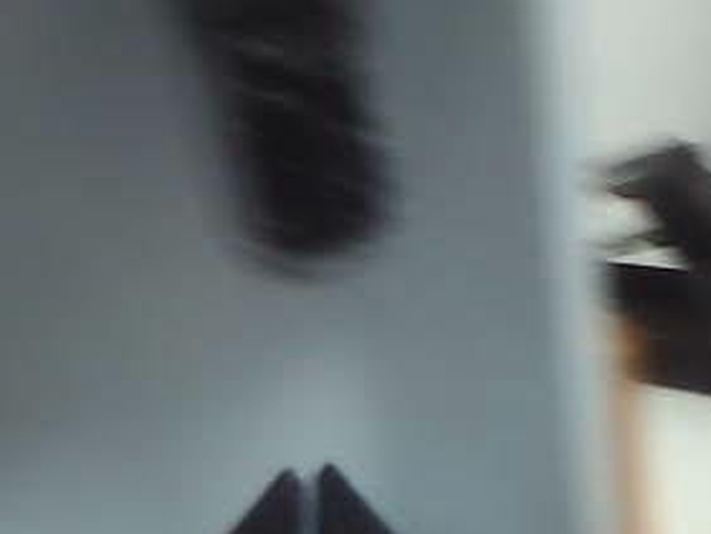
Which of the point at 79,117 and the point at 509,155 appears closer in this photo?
the point at 79,117

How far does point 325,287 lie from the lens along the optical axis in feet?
0.888

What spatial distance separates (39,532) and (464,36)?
142 mm

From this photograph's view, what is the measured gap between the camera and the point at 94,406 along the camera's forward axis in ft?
0.816

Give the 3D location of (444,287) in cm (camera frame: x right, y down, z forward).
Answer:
(2.1, 0.5, 27.0)

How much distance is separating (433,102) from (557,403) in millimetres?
78

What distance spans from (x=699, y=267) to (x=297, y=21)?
0.833ft

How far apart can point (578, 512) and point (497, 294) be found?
6.1 centimetres

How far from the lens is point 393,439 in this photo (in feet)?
0.983

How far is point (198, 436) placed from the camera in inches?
10.57

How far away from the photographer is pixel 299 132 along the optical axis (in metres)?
0.209

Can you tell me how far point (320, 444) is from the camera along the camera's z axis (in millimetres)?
289

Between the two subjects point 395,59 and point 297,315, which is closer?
point 395,59

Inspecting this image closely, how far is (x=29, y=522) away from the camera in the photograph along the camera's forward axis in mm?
252

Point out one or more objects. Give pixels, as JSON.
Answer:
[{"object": "white water dispenser", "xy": [54, 370]}]

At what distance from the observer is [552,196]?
24.6 cm

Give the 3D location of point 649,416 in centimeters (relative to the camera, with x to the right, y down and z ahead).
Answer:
(10.2, 5.2, 40.8)
